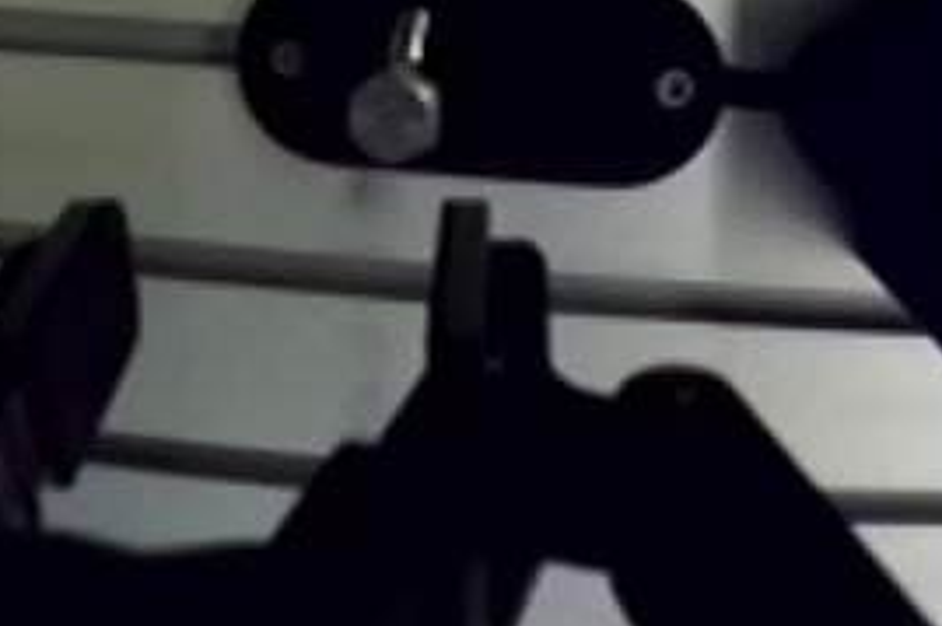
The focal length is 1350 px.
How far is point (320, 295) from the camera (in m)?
0.301
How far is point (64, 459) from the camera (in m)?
0.146
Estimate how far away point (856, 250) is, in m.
0.296
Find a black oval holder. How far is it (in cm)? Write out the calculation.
Location: (572, 57)
Edges: (238, 50), (723, 90)
Apparent size = √((723 - 238)² + (90 - 50)²) = 487 px
Real size ≈ 10.3 cm
Distance from the camera = focal length · real size / apparent size = 1350 · 10.3 / 487 = 28.6 cm
